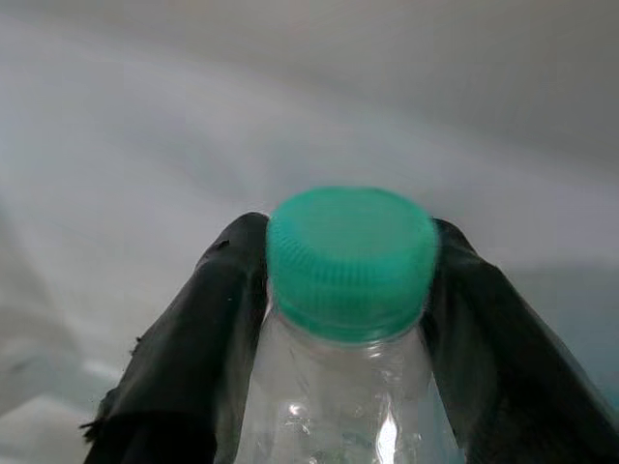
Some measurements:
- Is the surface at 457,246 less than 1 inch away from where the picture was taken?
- no
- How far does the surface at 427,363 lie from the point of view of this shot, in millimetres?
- 82 millimetres
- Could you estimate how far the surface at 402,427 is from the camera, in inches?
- 3.3 inches
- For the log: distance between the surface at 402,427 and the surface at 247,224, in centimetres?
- 5.4 centimetres
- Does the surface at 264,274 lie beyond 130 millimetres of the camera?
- no
